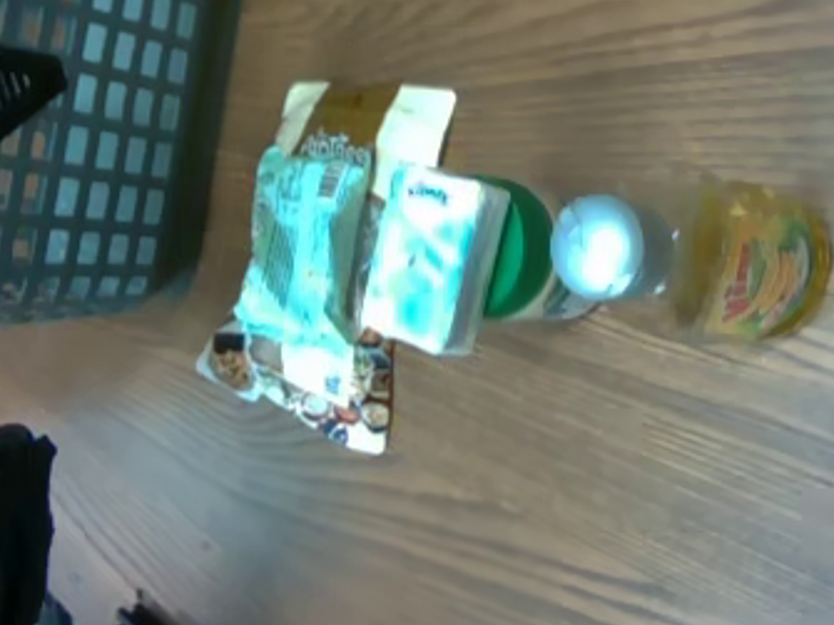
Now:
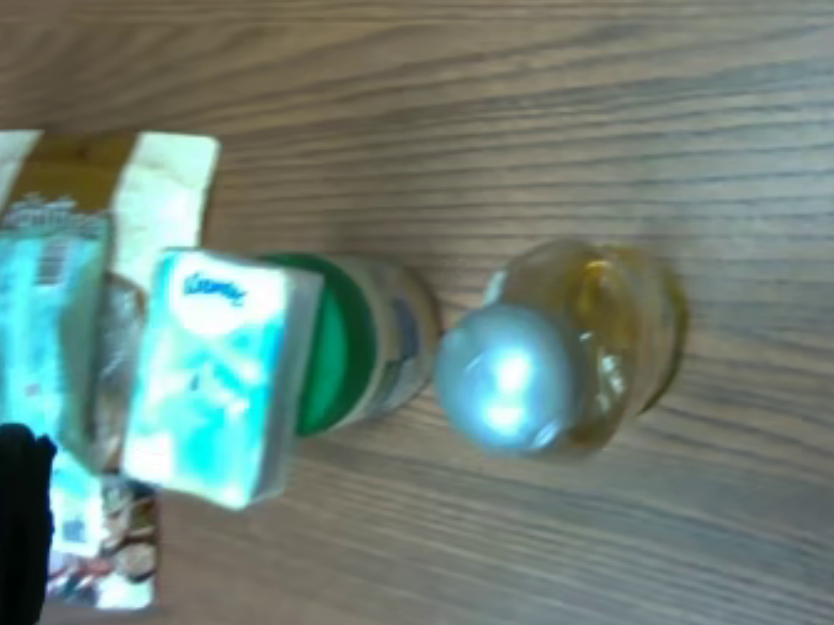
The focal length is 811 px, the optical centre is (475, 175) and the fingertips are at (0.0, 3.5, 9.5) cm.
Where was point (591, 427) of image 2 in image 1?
[682, 307]
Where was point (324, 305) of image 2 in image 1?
[510, 215]
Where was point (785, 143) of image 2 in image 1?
out of view
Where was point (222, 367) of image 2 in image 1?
[431, 250]
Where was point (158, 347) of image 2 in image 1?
[389, 234]
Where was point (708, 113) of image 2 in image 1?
out of view
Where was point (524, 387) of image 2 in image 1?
[607, 252]
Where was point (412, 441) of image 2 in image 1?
[588, 347]
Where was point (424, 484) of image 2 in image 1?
[596, 382]
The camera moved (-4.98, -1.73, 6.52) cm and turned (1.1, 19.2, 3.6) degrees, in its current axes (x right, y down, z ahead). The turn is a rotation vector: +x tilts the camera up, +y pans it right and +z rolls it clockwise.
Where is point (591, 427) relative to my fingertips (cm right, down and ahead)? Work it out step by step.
Same point in image 1: (682, 307)
Lens distortion: small
Without the rotation = (682, 307) rotated by (-1.1, -19.2, -3.6) degrees = (414, 315)
Shift in x = 414 - 591 = -177 px
Pixels from centre = 414 - 475 = -61 px
Depth = (focal length * move right - pixels from centre * move ahead) / shift = (811 * (-4.98) - (-61) * 6.52) / (-177) = (-4038.78 - (-397.72)) / (-177) = -3641.06 / (-177) = 20.6 cm
Right of the camera = (x - centre x) * depth / focal length = (591 - 475) * 20.6 / 811 = 2.9 cm
Down from the camera = (y - centre y) * depth / focal length = (427 - 175) * 20.6 / 811 = 6.4 cm
Offset = (right, down, depth) - fingertips = (2.9, 6.4, 20.6) - (0.0, 3.5, 9.5) = (2.9, 2.9, 11.1) cm
Between the fingers? no
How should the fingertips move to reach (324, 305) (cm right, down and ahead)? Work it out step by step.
Same point in image 1: (510, 215)
Lens distortion: small
Without the rotation = (510, 215) rotated by (-1.1, -19.2, -3.6) degrees = (234, 239)
Shift in x = 234 - 324 = -90 px
Pixels from centre = 234 - 475 = -241 px
Depth = (focal length * move right - pixels from centre * move ahead) / shift = (811 * (-4.98) - (-241) * 6.52) / (-90) = (-4038.78 - (-1571.32)) / (-90) = -2467.46 / (-90) = 27.4 cm
Right of the camera = (x - centre x) * depth / focal length = (324 - 475) * 27.4 / 811 = -5.1 cm
Down from the camera = (y - centre y) * depth / focal length = (305 - 175) * 27.4 / 811 = 4.4 cm
Offset = (right, down, depth) - fingertips = (-5.1, 4.4, 27.4) - (0.0, 3.5, 9.5) = (-5.1, 0.9, 17.9) cm
Between the fingers? no
